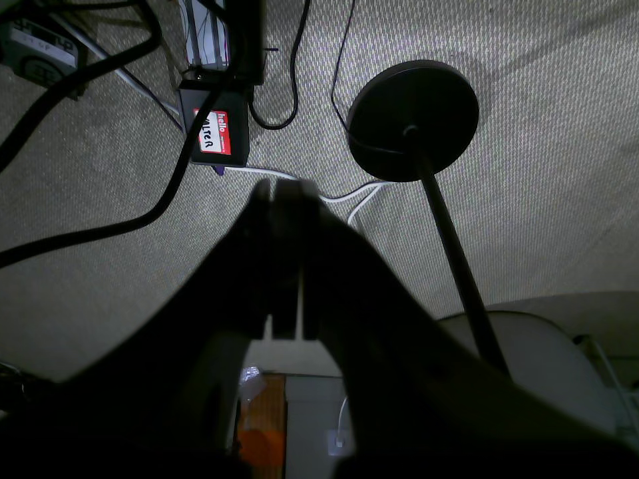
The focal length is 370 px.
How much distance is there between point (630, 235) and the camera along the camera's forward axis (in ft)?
2.71

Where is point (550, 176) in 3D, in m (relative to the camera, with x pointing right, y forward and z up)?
(0.426, 0.712, 0.117)

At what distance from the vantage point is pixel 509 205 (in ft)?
2.50

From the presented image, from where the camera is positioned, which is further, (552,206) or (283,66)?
(552,206)

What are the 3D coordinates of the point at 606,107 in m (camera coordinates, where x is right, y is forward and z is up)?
(0.459, 0.619, 0.213)

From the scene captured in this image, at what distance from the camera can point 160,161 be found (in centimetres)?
64.1

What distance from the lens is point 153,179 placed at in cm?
66.7

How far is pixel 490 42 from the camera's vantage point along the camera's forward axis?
538 mm

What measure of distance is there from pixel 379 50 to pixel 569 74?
0.957ft

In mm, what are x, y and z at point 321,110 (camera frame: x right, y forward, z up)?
(1, 600, 212)

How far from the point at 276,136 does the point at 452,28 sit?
0.30 metres

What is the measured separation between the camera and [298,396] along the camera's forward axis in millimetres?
1404

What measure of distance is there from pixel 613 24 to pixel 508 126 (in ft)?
0.58

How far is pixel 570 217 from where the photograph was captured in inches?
31.08

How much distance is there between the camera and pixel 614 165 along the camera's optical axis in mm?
698

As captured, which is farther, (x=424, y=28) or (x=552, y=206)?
(x=552, y=206)

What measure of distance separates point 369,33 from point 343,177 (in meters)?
0.25

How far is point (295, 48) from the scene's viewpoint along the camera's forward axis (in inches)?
20.89

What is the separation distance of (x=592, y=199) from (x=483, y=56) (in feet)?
1.33

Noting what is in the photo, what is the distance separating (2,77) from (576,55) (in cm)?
87.3
